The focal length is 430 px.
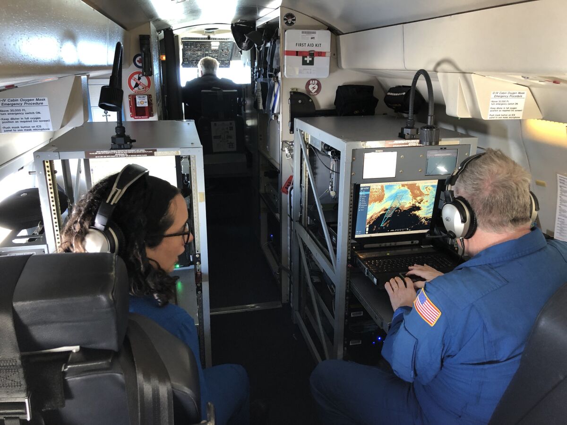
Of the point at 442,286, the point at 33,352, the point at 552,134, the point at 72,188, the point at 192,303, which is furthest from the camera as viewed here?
the point at 72,188

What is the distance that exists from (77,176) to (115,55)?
2.43 ft

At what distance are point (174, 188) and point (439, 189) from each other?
5.19ft

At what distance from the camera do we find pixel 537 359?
1325mm

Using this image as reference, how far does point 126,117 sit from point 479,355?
4.09 meters

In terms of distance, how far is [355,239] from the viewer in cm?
259

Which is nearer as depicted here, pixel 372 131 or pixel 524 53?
pixel 524 53

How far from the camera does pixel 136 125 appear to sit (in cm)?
290

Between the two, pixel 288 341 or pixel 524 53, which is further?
pixel 288 341

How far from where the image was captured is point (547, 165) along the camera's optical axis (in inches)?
90.8

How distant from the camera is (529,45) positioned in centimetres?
159

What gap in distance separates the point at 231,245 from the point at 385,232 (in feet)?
9.74

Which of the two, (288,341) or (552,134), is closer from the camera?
(552,134)

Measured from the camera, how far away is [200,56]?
975cm

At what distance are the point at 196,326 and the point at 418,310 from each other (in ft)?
4.74

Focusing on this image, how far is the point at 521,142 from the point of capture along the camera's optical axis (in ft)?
7.97

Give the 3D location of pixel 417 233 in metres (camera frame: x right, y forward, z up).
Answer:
(0.83, 2.66, -0.13)

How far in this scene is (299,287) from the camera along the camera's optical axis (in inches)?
144

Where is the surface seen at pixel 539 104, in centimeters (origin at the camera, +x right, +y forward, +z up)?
(127, 214, 53)

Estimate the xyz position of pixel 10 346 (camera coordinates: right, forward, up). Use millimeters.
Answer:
(-493, 780, -242)

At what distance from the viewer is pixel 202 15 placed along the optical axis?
5160 mm

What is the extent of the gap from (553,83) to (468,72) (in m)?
0.38

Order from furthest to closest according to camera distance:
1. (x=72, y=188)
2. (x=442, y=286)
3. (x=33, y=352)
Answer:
(x=72, y=188), (x=442, y=286), (x=33, y=352)
